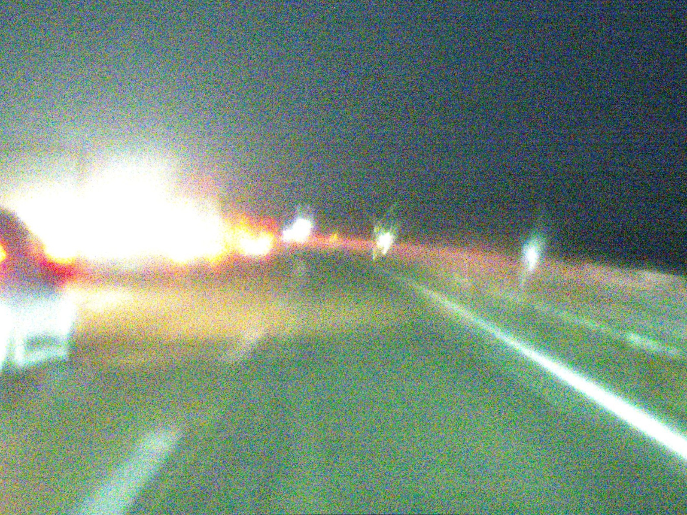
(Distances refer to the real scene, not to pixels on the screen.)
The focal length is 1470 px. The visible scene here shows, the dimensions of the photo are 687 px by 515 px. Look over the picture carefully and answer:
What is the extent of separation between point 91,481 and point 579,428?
13.8ft

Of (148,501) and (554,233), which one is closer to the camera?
(148,501)

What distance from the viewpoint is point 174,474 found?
9.36 meters

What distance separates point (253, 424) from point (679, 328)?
5.58 meters

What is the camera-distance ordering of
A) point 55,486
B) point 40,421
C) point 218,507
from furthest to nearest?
point 40,421 → point 55,486 → point 218,507

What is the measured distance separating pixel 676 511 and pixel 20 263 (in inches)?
274

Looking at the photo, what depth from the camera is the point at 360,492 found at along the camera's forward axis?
8592 mm

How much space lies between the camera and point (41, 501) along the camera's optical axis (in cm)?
834

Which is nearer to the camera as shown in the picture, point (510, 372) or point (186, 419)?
point (186, 419)

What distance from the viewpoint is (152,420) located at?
11.7 meters

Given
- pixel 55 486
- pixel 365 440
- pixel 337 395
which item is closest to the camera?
pixel 55 486

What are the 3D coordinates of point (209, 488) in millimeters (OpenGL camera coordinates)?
(-793, -1358, -8724)

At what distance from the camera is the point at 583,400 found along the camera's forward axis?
521 inches

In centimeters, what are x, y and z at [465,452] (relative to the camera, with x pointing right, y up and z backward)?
(85, -135, -1023)

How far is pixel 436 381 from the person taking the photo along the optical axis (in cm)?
1523

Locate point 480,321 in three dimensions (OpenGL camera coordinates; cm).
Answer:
(247, -114, -2644)

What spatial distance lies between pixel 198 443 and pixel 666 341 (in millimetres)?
7178

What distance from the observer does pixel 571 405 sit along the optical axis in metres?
13.3

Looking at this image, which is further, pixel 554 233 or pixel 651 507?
pixel 554 233

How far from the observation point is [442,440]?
35.4 feet

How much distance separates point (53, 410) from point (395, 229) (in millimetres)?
63099

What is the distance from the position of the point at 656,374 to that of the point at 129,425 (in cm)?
571

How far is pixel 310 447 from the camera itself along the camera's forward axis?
10424 mm
